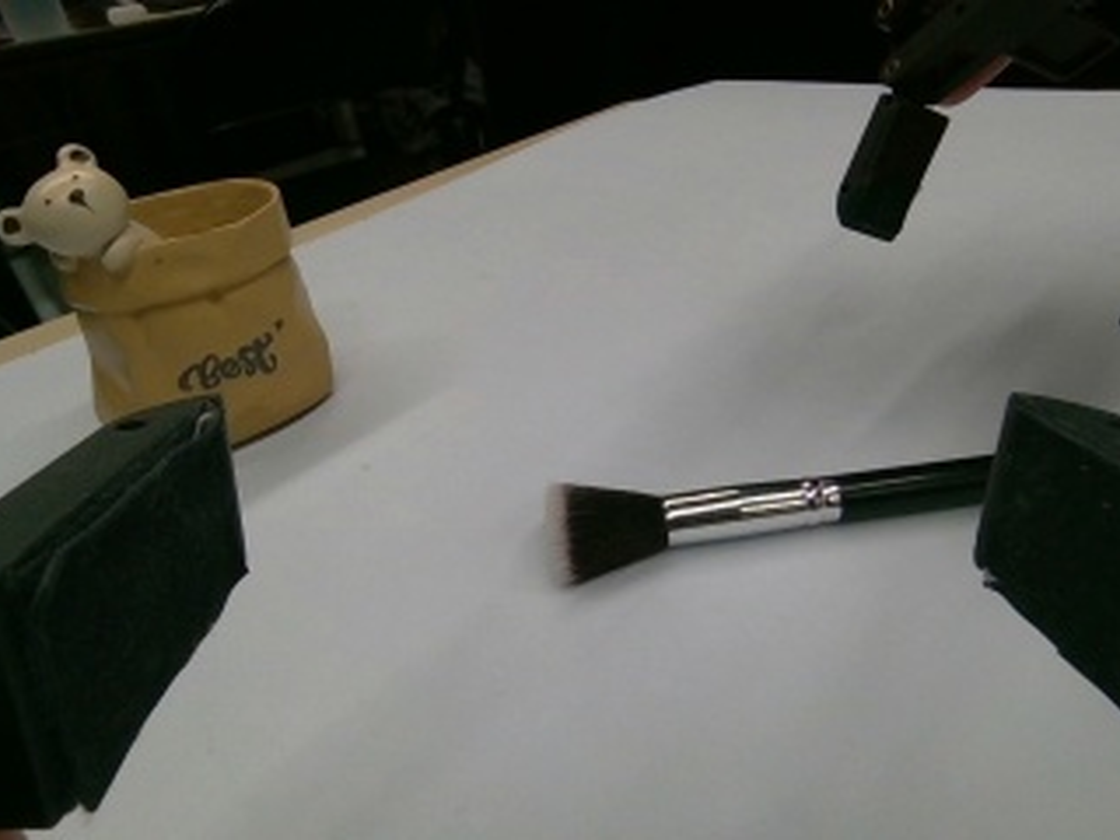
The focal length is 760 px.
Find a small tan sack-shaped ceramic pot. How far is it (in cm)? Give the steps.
Location: (201, 316)
Edge pixels: (84, 334), (290, 222)
Size in pixels = sqrt((290 - 84)^2 + (334 - 222)^2) = 234 px
Physical size: about 7.6 cm
Depth = focal length * physical size / size in pixels = 760 * 7.6 / 234 = 24.7 cm
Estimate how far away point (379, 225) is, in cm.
46.6
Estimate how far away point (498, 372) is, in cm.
29.8
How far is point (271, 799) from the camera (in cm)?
15.9
